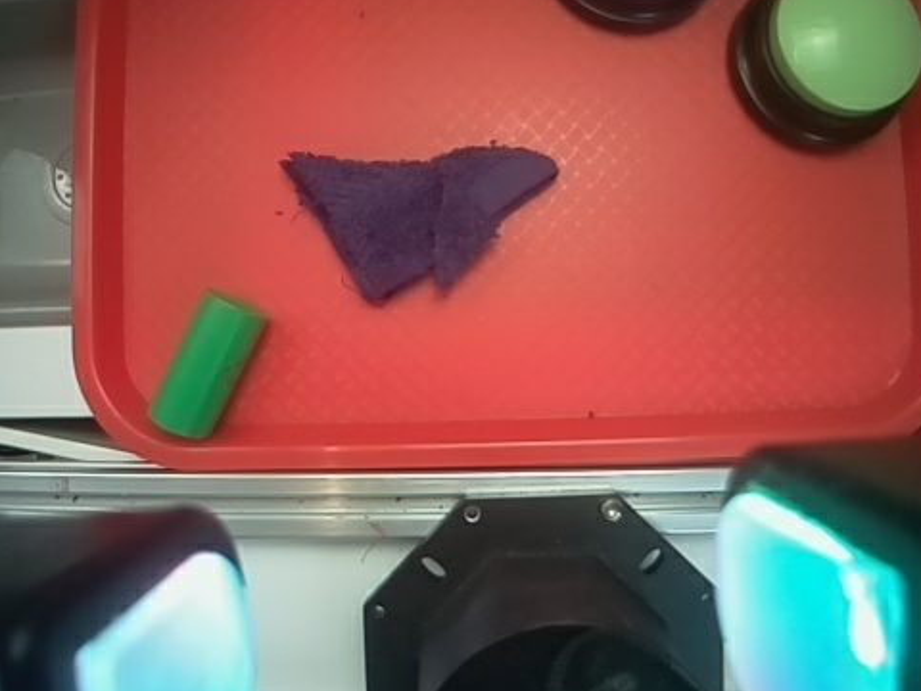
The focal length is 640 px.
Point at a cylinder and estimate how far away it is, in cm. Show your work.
Pixel: (208, 365)
Opposite edges: (173, 434), (239, 302)
Span in pixels = √((239 − 173)² + (434 − 302)²) = 148 px
True span ≈ 6.3 cm
Depth = focal length × true span / span in pixels = 640 × 6.3 / 148 = 27.2 cm
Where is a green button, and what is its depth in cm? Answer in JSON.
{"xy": [843, 39], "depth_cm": 26.6}
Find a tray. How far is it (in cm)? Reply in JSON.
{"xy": [712, 373], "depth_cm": 29.2}
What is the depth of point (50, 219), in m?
0.300
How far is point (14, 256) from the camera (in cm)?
29.8
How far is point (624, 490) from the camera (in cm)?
28.4
